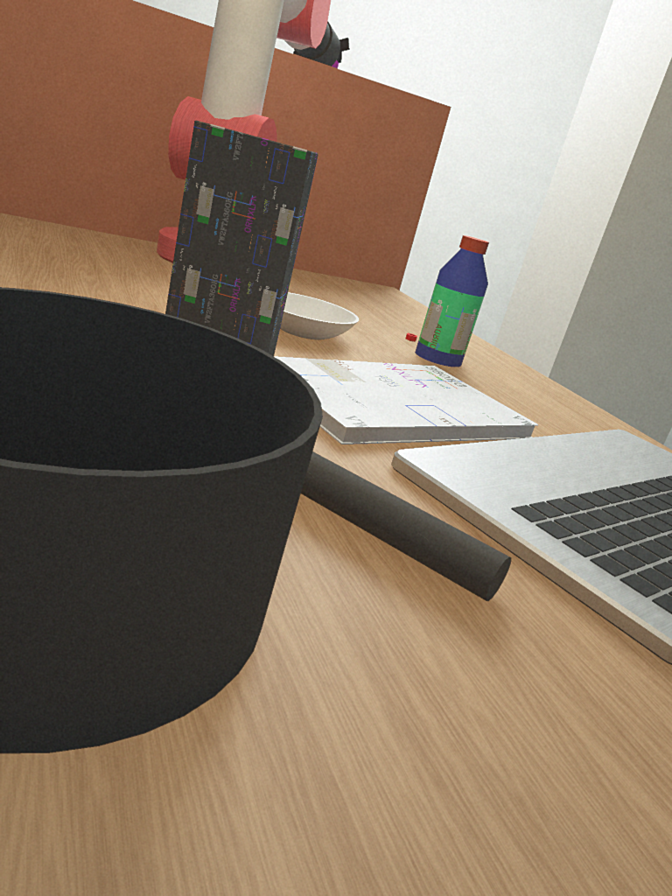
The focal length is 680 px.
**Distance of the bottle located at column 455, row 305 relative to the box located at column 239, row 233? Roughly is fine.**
That's roughly 28 cm.

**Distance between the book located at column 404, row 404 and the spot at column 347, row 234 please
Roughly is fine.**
Roughly 67 cm.

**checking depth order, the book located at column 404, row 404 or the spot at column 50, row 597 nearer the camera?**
The spot at column 50, row 597 is the nearer one.

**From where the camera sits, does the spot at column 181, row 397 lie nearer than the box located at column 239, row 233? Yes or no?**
yes

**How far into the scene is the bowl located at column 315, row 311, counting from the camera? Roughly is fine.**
Close to 78 cm.

